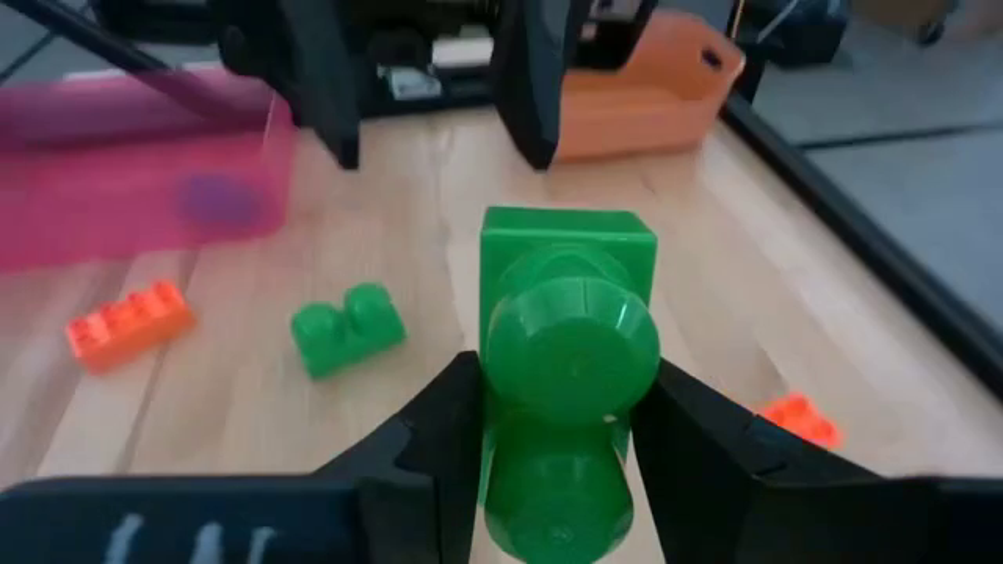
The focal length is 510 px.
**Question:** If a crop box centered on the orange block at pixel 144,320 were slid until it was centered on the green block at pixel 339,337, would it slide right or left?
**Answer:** right

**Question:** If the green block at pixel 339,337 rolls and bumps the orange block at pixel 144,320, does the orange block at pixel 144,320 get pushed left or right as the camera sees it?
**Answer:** left

